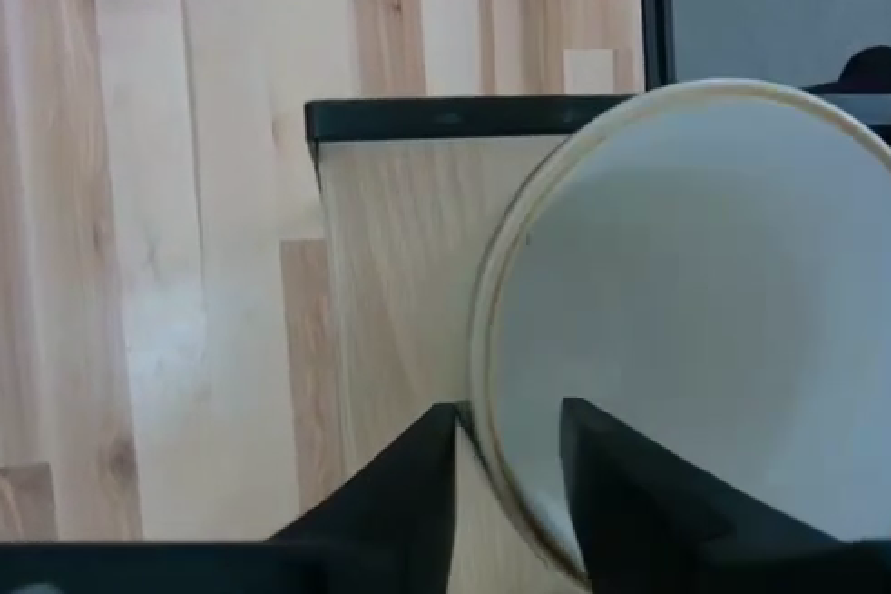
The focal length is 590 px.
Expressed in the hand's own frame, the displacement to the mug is 49 millimeters to the right, 18 millimeters up and 27 millimeters forward.
